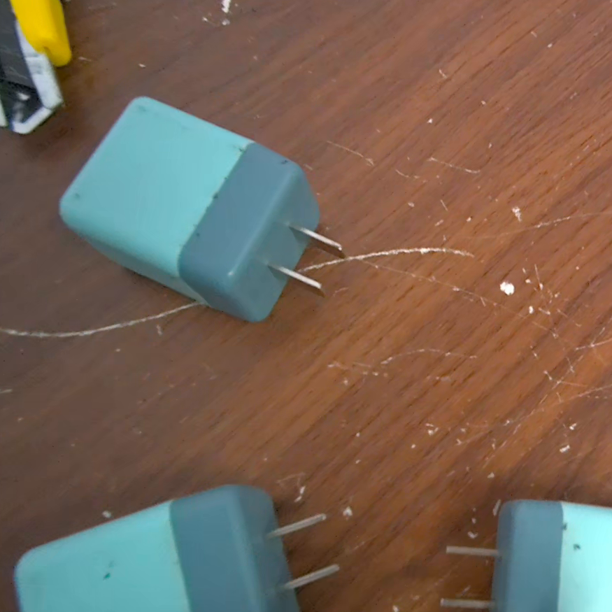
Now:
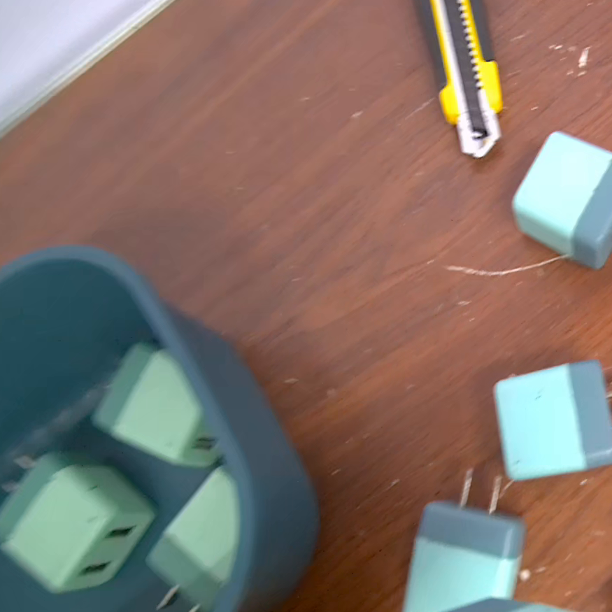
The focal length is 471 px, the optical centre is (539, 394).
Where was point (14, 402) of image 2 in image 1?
out of view
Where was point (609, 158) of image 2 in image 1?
[240, 148]
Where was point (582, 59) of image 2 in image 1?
[225, 2]
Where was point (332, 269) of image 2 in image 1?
out of view
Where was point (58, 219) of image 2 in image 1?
out of view
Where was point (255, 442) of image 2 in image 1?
out of view
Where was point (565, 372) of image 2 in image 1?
[166, 518]
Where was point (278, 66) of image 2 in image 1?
out of view
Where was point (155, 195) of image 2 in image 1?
out of view
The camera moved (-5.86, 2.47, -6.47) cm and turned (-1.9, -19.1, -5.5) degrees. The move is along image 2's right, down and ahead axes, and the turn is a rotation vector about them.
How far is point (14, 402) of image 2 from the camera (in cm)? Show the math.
In image 1: out of view, so can't triangulate
Estimated depth ≈ 21.9 cm
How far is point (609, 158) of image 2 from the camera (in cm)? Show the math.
In image 1: (240, 148)
Lens distortion: small, but non-square pixels can throw off triangulation
Estimated depth ≈ 20.8 cm
